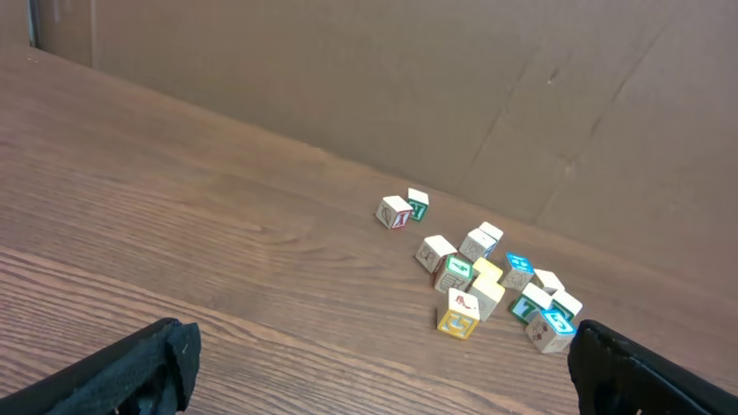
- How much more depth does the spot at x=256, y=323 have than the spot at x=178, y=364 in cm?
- 20.4 cm
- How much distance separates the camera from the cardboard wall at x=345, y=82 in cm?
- 57.9 cm
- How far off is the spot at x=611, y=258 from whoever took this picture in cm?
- 63.9 cm
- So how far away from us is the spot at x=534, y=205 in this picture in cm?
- 64.0 cm
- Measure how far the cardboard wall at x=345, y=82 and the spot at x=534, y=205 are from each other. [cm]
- 37.7 cm
